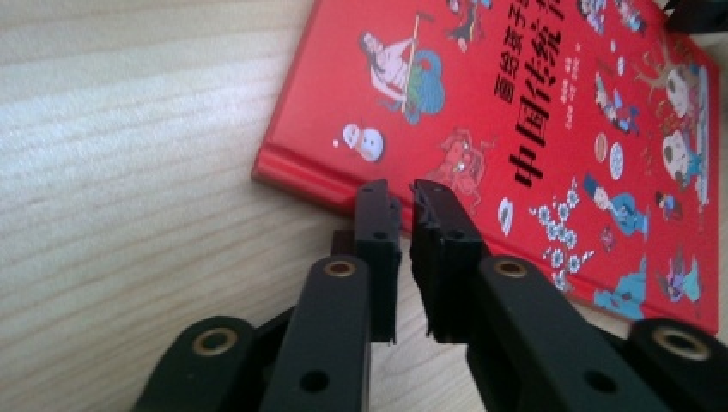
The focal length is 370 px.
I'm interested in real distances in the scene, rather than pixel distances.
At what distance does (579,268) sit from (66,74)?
0.175 metres

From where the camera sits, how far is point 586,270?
0.486ft

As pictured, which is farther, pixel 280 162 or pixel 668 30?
pixel 668 30

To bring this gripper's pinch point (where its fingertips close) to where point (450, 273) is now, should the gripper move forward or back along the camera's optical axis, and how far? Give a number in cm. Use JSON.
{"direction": "back", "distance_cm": 4.1}

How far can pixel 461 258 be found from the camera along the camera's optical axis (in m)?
0.072

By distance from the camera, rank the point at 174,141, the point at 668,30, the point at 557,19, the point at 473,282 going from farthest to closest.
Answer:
1. the point at 668,30
2. the point at 557,19
3. the point at 174,141
4. the point at 473,282

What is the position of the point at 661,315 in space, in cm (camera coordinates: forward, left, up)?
(17.0, -13.8, -5.1)

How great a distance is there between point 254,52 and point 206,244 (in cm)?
5.6

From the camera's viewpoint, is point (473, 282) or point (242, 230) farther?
point (242, 230)

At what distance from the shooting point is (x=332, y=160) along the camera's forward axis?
4.03 inches

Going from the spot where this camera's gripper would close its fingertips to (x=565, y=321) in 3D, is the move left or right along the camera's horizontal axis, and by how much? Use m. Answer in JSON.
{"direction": "right", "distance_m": 0.018}

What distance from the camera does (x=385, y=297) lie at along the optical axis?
7.4 cm

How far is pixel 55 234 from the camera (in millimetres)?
81

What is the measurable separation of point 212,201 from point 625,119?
0.186 metres

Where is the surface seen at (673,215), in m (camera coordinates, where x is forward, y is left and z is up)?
(0.185, -0.156, -0.005)

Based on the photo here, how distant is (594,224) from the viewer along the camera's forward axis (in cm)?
15.4

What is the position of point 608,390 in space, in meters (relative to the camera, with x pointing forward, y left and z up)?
(0.043, -0.029, -0.022)

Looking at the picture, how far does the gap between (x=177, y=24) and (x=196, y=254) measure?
0.200 ft

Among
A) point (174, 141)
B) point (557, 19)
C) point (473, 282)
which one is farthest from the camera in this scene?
point (557, 19)

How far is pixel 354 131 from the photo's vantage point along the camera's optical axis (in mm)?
107

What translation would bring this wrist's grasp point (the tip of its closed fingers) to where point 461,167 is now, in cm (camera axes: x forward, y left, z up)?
(1.1, -2.2, 1.9)

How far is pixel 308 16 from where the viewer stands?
11.6 centimetres

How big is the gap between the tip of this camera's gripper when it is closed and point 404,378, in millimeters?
48

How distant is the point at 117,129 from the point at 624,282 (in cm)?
19.3

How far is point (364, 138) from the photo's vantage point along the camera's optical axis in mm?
108

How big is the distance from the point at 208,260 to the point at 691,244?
0.229 m
